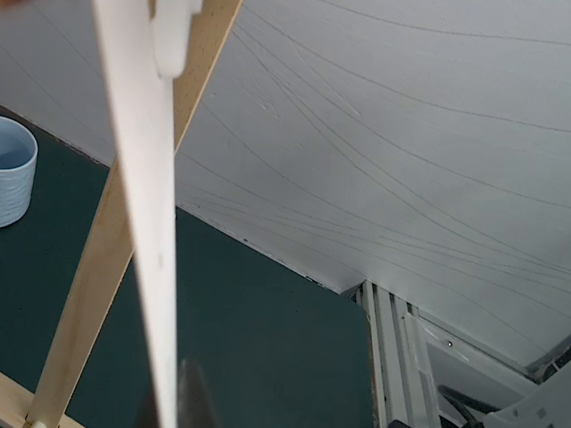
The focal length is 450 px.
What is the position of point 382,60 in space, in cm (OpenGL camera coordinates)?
(11.5, 18.1, -59.1)

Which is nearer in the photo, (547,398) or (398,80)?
(547,398)

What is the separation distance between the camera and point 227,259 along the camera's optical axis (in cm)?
64.7

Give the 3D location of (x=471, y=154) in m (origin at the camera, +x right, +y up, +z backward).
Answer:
(0.227, 0.078, -0.654)

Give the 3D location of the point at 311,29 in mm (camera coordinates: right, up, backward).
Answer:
(31, 219, -573)

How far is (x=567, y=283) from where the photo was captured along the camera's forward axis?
2.466ft

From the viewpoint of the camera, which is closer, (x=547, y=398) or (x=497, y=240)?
(x=547, y=398)

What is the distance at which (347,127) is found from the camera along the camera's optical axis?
64.4cm

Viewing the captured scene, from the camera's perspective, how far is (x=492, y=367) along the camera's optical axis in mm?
808

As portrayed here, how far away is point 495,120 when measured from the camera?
0.626m

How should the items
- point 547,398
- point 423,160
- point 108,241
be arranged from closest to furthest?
point 108,241
point 547,398
point 423,160

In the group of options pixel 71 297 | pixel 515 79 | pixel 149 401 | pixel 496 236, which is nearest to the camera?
pixel 149 401

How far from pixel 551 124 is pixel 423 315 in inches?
12.57

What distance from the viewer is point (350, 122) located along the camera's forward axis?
64.0 cm

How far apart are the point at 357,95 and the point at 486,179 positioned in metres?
0.196

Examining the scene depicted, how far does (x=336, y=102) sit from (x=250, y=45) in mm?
134

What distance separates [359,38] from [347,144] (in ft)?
0.455

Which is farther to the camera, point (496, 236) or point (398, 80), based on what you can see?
point (496, 236)

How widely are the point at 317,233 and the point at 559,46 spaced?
368 mm

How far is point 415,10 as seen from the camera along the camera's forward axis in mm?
556

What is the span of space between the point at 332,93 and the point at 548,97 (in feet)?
0.779

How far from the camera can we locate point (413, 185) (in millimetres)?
688

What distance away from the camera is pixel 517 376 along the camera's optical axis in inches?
32.26
